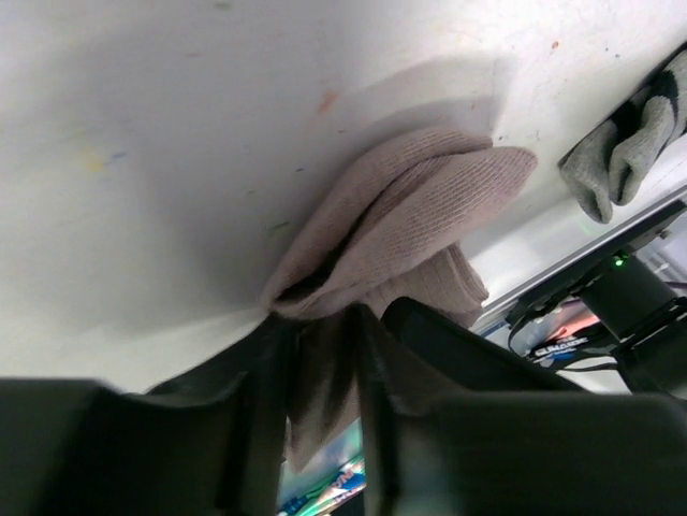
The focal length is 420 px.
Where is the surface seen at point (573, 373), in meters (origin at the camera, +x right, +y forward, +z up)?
(0.440, 0.791, -0.214)

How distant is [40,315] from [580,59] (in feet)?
0.541

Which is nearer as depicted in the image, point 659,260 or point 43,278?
point 43,278

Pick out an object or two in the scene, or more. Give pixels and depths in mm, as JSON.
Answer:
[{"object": "taupe sock", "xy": [419, 215], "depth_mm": 109}]

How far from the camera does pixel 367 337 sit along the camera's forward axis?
108mm

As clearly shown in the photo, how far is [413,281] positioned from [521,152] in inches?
2.31

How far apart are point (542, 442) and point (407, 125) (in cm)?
9.4

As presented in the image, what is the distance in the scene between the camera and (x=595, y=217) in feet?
0.749

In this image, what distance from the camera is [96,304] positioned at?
0.336ft

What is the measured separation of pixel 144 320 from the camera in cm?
11.8

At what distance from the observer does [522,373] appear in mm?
143

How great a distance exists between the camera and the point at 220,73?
7.4 cm

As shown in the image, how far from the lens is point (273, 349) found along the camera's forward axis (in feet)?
0.331

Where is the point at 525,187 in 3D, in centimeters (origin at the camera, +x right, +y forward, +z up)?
(8.1, 18.6, 3.2)

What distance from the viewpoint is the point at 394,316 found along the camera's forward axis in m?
0.157

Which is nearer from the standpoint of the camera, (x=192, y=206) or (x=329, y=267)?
(x=192, y=206)

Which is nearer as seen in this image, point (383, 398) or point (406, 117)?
point (383, 398)
